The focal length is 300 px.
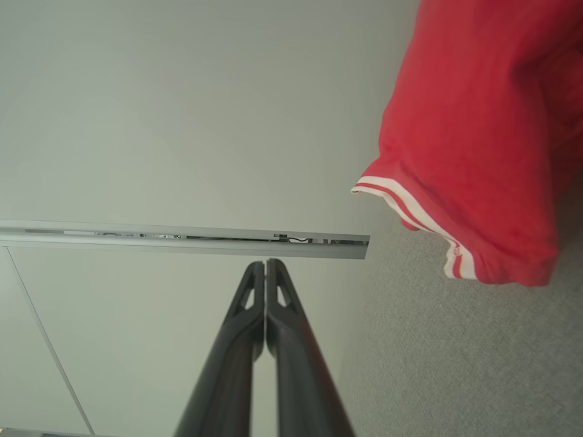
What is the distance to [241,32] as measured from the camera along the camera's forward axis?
588 mm

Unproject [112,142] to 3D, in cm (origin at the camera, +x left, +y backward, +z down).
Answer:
(40.8, -65.8, -17.5)

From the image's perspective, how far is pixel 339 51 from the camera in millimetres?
611

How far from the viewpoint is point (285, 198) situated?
28.81 inches

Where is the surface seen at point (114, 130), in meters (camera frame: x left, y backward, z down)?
(0.397, -0.649, -0.198)

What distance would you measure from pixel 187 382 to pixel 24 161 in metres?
0.818

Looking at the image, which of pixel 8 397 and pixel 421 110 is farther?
pixel 8 397

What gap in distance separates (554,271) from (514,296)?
0.029 meters

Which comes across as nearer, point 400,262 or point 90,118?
point 400,262

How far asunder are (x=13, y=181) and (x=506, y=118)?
0.955m

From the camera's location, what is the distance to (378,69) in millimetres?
627

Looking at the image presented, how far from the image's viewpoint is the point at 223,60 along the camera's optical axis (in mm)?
606

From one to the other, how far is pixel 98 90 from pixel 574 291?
783 mm

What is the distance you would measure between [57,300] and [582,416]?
3.576 ft

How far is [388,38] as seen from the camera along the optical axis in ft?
1.989

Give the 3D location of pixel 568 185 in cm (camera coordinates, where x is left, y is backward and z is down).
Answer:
(-13.7, -15.8, -1.6)

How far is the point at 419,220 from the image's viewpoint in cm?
18.0

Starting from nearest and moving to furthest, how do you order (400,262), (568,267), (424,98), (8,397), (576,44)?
(576,44) → (568,267) → (424,98) → (400,262) → (8,397)

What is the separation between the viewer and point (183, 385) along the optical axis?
3.173ft

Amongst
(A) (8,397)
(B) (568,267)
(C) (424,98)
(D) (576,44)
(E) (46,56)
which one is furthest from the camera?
(A) (8,397)

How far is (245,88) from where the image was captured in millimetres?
628

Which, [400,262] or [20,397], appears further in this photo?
[20,397]

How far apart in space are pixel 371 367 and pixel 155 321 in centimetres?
70.7
